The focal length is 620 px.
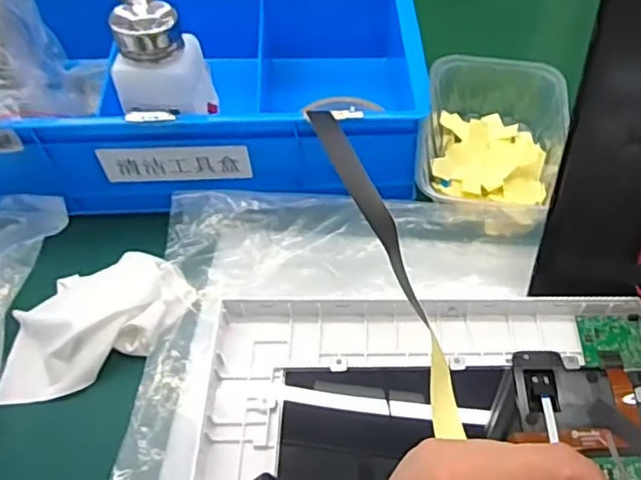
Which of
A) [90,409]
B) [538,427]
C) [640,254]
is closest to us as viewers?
[538,427]

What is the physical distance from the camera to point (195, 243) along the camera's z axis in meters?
0.44

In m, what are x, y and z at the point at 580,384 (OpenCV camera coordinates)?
(0.165, 0.091, 0.360)

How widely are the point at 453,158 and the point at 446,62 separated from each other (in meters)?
0.08

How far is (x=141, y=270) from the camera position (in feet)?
1.43

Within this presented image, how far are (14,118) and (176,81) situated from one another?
10.3 cm

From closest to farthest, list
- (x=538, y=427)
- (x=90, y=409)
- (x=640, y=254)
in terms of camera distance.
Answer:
(x=538, y=427), (x=640, y=254), (x=90, y=409)

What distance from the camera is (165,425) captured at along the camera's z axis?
1.237 feet

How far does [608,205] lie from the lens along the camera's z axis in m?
0.37

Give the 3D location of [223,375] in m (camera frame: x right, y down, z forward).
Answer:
(-0.056, 0.085, 0.387)

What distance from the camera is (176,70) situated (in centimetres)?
43.3

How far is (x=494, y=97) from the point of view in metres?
0.54

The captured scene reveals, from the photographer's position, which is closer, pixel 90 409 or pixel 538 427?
pixel 538 427

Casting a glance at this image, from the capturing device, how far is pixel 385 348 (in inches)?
15.51

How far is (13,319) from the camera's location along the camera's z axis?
440mm

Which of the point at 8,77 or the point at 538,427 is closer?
the point at 538,427

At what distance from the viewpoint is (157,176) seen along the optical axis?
0.48 metres

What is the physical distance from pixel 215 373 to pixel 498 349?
7.04 inches

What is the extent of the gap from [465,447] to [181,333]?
26.9 centimetres

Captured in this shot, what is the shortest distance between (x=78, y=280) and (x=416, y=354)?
0.767 ft

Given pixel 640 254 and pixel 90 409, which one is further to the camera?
pixel 90 409

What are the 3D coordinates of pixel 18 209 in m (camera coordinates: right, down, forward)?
(-0.200, -0.016, 0.473)

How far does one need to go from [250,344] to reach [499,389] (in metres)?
0.16
